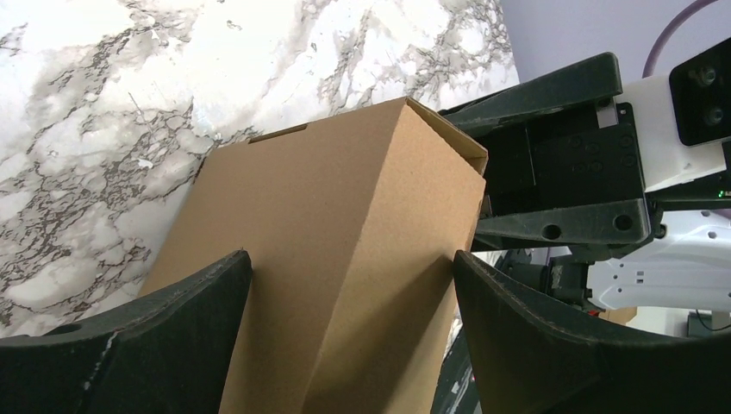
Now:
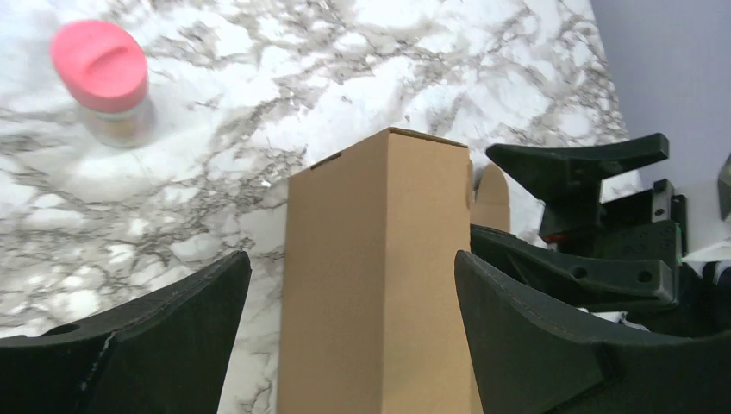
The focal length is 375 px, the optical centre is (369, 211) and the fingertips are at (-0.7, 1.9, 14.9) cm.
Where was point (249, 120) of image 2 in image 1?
[90, 67]
